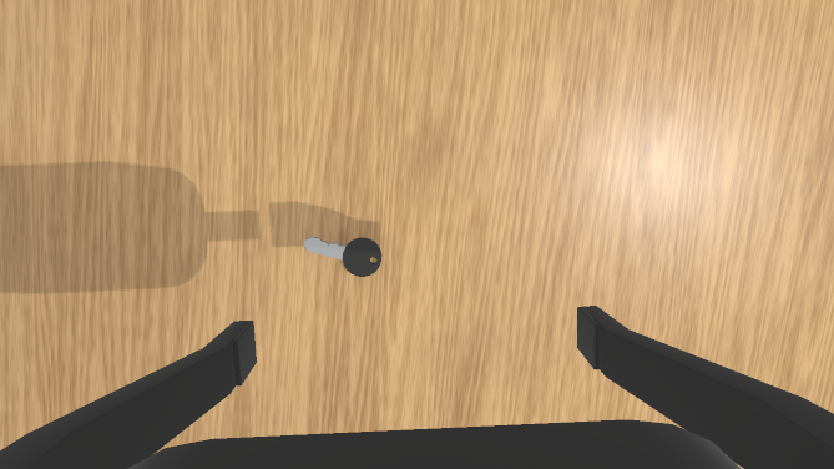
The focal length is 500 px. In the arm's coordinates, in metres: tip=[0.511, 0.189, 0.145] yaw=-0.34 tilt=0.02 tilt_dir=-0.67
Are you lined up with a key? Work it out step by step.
Key: pixel (349, 253)
Spot straight below the gripper: (409, 250)
Error right in the picture ≈ -0.033 m
Error up in the picture ≈ 0.000 m
Picture right, in the arm's axes = (cos(yaw), sin(yaw)) = (cos(-0.34), sin(-0.34)) = (0.943, -0.333)
Picture up, in the arm's axes = (-sin(yaw), cos(yaw)) = (0.333, 0.943)
Move = error right × picture right + error up × picture up = -0.033 × (0.943, -0.333) + 0.000 × (0.333, 0.943) = (-0.031, 0.011) m
Goal = tip + move = (0.511, 0.189) + (-0.031, 0.011) = (0.480, 0.200) m
Length of the move = √((-0.031)² + 0.011²) = 0.033 m
Lined up (within 0.02 m)? 0.033 ≥ 0.02, so no
